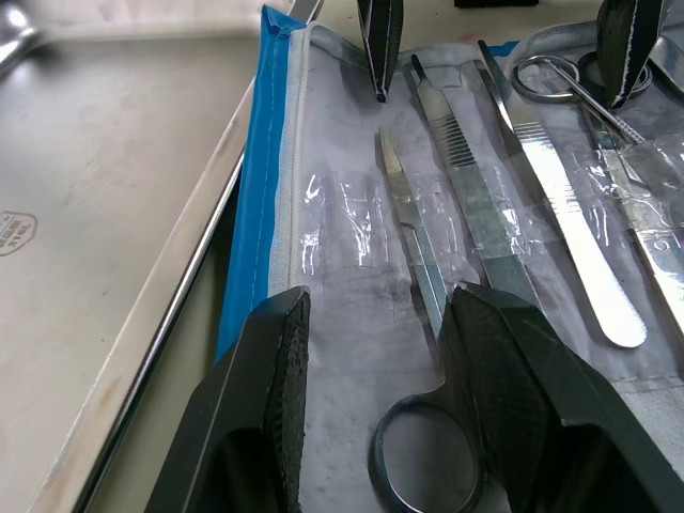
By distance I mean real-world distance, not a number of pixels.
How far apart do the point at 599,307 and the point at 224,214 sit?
108mm

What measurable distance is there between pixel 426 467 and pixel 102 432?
68 mm

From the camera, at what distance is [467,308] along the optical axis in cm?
8.7

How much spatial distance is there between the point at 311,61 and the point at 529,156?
0.259 feet

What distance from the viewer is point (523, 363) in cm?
6.5

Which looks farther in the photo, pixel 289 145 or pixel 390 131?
pixel 390 131

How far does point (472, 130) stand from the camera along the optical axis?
14.2cm

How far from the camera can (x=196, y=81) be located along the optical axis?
199 mm

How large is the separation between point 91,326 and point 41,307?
0.024 m

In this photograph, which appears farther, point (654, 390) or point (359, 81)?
point (359, 81)

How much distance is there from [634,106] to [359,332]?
116 mm

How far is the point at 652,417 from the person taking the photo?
8.6 centimetres

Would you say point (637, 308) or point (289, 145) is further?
point (289, 145)

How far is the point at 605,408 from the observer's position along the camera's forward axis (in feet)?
0.192

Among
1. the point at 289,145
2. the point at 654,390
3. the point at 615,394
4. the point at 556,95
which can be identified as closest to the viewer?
the point at 615,394

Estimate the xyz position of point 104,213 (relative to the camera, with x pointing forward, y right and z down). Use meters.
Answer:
(0.159, -0.092, -0.015)

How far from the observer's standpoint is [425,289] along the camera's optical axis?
10.9cm

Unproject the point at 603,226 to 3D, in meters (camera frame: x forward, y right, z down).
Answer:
(0.111, 0.069, -0.007)

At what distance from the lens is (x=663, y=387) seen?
0.088 meters

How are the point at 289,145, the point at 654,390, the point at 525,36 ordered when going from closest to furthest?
the point at 654,390 → the point at 289,145 → the point at 525,36

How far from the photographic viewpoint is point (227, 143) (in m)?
0.128

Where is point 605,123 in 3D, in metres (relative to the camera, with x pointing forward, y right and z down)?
(0.133, 0.084, -0.042)

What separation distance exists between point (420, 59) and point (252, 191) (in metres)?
0.096
